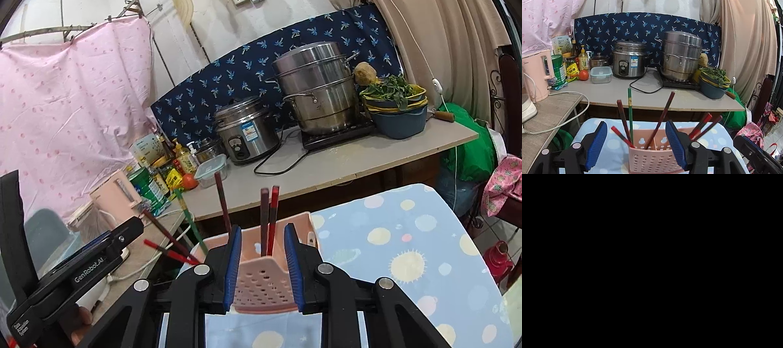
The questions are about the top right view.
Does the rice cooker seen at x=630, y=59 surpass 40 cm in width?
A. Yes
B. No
B. No
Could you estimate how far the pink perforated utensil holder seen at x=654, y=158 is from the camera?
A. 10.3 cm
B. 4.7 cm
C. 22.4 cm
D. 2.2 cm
C. 22.4 cm
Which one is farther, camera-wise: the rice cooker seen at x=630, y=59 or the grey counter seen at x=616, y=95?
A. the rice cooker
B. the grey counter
A. the rice cooker
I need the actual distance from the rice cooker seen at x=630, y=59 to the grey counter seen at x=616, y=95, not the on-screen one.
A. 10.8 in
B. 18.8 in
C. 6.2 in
A. 10.8 in
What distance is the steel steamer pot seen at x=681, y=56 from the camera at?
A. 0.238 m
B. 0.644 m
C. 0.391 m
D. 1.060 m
B. 0.644 m
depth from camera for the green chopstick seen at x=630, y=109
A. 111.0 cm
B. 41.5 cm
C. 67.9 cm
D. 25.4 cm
D. 25.4 cm
